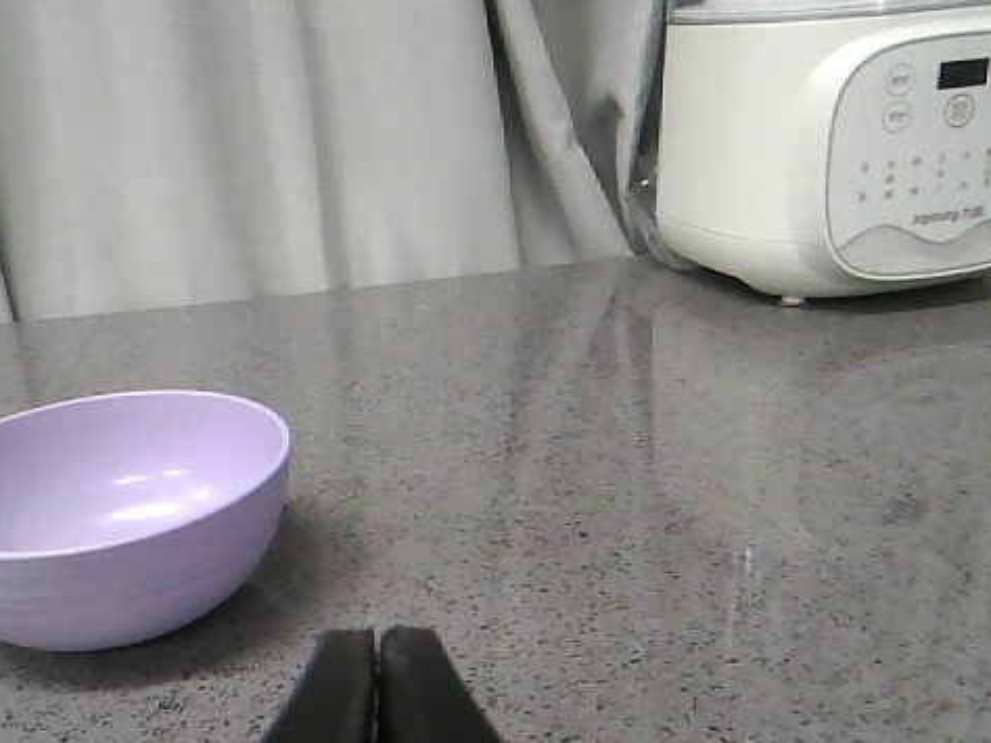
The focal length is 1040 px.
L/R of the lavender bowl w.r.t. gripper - left
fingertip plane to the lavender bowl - 0.265 metres
